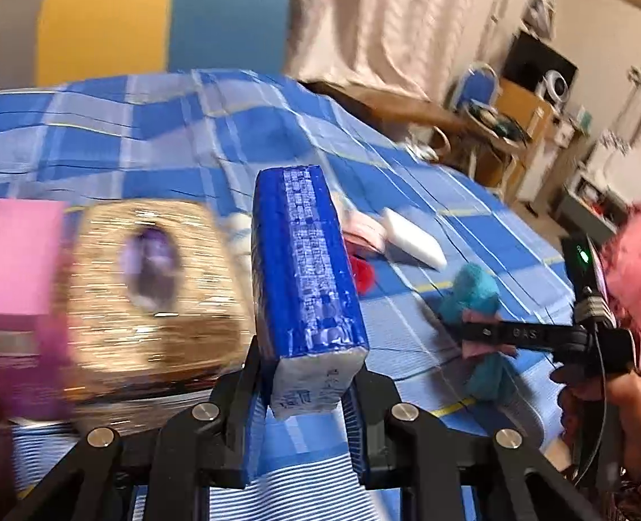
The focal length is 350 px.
Need the farther of the gold embossed box near (153, 287) and the point at (415, 128) from the camera. Answer in a sentence.
=> From the camera's viewpoint, the farther of the gold embossed box near (153, 287) and the point at (415, 128) is the point at (415, 128).
Looking at this photo, is the blue tissue pack near (303, 265) farther from the camera than the pink carton near (9, 287)?
=> Nope.
In this picture, how far from the camera is the point at (56, 316)? Answer in a sentence.
=> The point at (56, 316) appears at a camera distance of 0.150 meters.
Assess if the point at (264, 142) is at a larger distance from the camera than the point at (251, 433).
=> Yep.
